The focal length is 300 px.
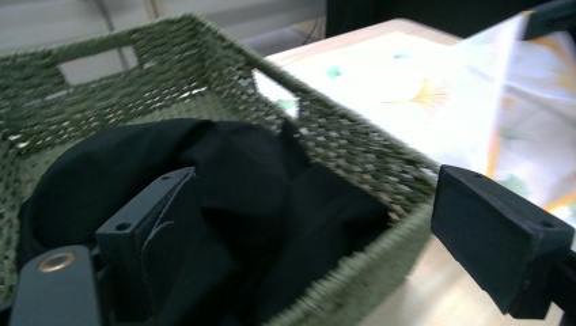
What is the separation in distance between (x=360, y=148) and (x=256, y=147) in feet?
0.271

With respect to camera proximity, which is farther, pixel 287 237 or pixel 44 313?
pixel 287 237

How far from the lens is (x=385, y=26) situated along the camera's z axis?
0.666 metres

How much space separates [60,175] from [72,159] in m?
0.013

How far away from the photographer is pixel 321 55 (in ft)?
1.824

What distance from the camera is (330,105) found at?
0.748ft

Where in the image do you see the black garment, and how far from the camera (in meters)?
[224,177], 0.179 meters

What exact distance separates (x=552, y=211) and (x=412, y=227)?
253 millimetres

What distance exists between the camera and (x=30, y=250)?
0.187 meters

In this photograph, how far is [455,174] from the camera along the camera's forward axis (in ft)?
0.284

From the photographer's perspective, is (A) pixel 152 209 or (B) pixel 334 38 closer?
(A) pixel 152 209

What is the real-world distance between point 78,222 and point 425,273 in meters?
0.269

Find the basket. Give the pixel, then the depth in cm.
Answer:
[353, 154], 22.9 cm

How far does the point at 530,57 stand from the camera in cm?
27.6

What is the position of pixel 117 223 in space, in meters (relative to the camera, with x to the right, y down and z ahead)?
(-0.039, 0.014, 0.066)

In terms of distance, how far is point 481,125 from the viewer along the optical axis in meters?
0.258

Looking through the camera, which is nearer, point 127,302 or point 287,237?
point 127,302

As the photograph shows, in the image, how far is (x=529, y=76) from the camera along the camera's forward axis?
28.5 centimetres

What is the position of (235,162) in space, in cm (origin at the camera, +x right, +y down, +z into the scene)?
(-3.3, -0.1, 18.6)

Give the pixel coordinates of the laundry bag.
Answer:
[420, 95]
